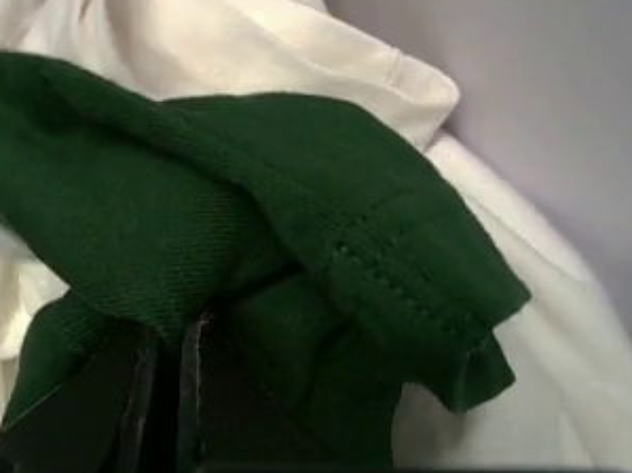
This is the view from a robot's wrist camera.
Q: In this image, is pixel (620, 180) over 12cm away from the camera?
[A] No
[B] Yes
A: [B]
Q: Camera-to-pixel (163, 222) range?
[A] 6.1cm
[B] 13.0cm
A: [B]
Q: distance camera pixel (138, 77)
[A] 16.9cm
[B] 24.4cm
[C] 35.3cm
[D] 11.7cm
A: [B]
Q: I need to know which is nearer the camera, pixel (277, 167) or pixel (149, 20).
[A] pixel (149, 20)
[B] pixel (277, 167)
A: [B]
